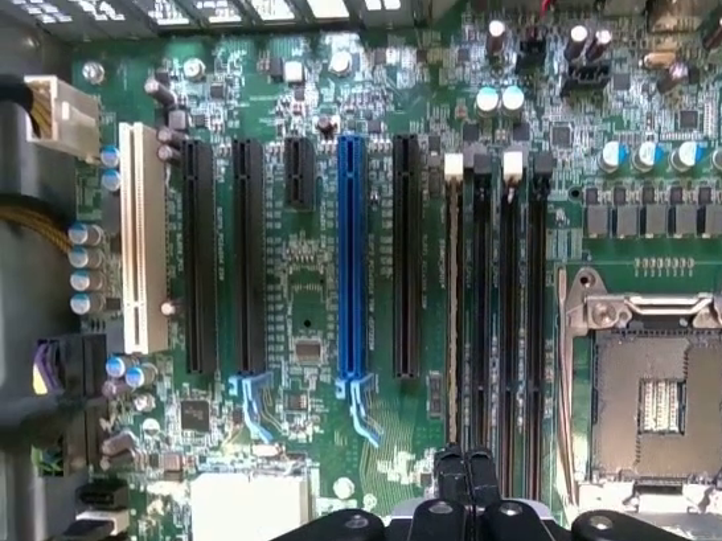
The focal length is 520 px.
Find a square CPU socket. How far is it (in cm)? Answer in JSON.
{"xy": [661, 393], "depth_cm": 19.3}
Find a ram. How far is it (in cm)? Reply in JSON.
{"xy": [455, 308], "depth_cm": 18.2}
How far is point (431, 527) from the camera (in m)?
0.102
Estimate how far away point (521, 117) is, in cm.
19.4
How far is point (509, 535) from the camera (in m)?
0.100
